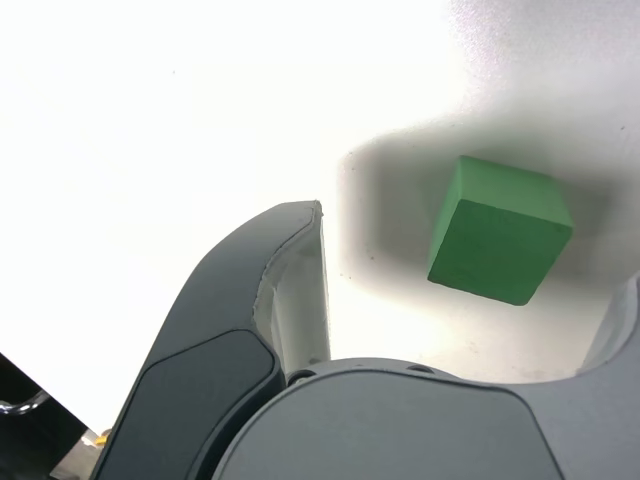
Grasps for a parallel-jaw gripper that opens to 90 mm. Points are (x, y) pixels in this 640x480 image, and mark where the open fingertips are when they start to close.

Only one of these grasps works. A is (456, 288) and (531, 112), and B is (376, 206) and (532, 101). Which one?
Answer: A

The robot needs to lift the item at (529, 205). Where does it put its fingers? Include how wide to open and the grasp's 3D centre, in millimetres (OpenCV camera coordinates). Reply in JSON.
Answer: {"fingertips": [[423, 149], [556, 267]], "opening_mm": 80, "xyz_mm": [73, -12, 162]}

